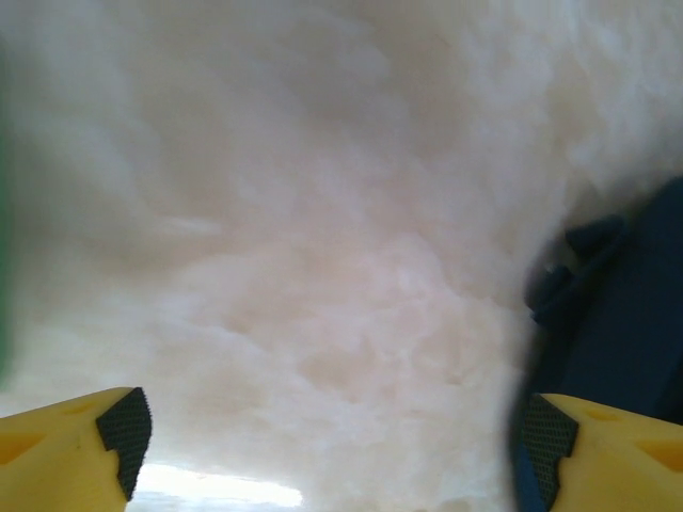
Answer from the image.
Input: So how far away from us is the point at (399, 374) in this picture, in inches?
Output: 7.3 in
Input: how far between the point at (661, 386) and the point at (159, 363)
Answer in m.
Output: 0.201 m
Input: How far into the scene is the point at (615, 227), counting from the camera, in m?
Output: 0.199 m
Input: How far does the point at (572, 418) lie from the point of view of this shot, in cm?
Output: 7.7 cm
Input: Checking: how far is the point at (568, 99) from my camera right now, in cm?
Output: 20.5 cm
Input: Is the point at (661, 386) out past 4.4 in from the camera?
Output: yes
